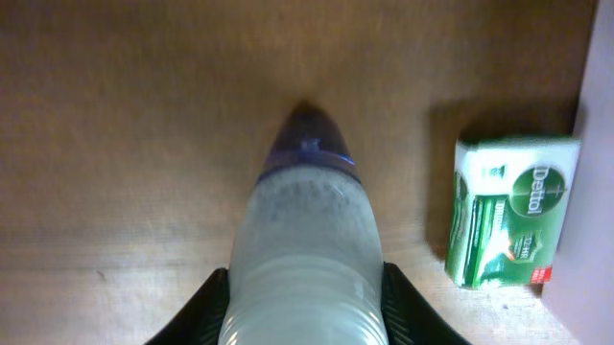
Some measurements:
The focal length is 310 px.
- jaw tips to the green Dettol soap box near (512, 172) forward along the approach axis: 70 millimetres
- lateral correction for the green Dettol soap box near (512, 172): right
